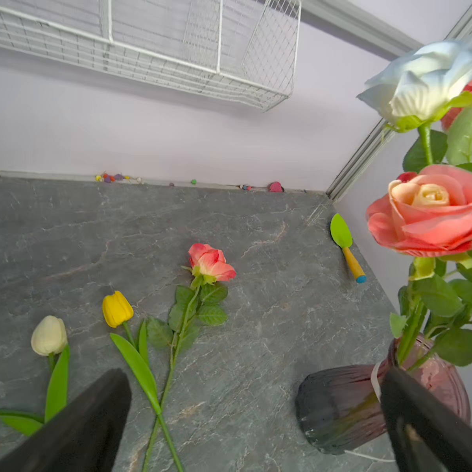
Query: Determine the distance from the yellow tulip at (117, 308) to the cream tulip at (48, 335). Answer in a sentence.
Result: My estimate is 0.079 m.
Query: To pick up the cream tulip at (48, 335), how wide is it across? Tell me briefly.
Result: About 0.042 m.
Query: Camera distance of the yellow tulip at (117, 308)? Answer in a sentence.
Result: It's roughly 0.369 m from the lens.
Query: How far does the camera sit from the cream tulip at (48, 335)? Answer in a sentence.
Result: I'd estimate 0.325 m.
